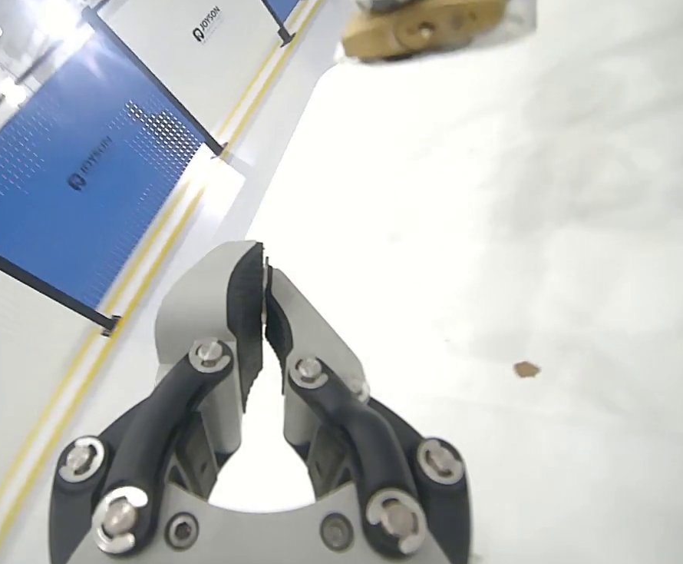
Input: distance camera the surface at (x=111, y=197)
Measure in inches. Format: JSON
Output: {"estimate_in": 74.7}
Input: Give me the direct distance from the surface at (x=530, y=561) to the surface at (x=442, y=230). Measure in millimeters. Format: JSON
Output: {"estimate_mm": 240}
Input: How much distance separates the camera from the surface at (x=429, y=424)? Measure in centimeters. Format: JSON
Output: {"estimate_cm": 26.0}
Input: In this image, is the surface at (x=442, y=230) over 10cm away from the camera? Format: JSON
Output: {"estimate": true}
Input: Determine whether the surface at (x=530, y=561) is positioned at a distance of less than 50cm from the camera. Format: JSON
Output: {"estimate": true}
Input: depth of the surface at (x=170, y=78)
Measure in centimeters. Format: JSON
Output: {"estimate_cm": 221.2}
